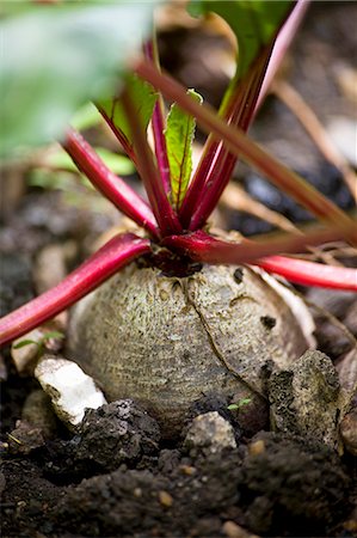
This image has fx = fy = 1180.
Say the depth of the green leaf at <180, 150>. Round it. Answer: about 16 inches
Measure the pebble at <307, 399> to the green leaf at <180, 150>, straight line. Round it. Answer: about 4 inches
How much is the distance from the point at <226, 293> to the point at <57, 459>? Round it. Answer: about 3 inches
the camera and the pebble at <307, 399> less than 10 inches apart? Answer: no
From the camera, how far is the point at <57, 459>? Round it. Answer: about 16 inches
